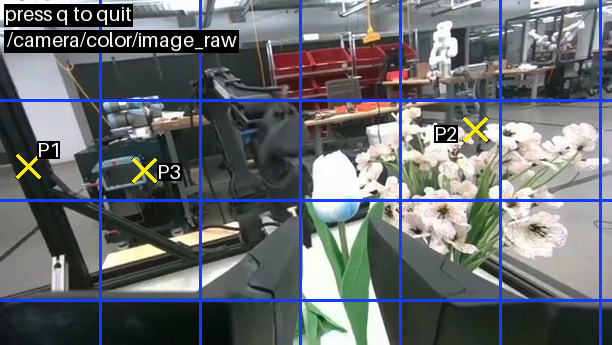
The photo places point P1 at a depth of 0.5 m.
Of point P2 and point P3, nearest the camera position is point P3.
